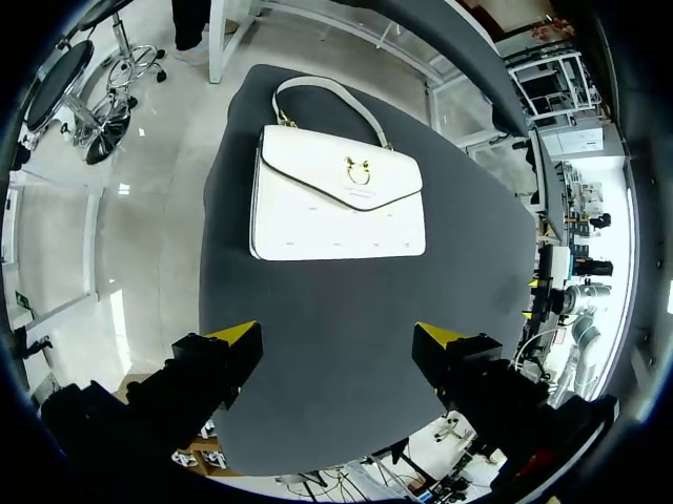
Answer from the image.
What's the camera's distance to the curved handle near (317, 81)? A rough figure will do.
25 centimetres
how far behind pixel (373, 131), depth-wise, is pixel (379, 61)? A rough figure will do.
95 centimetres
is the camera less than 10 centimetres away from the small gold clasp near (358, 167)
no
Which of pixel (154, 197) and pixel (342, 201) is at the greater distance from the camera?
pixel (154, 197)
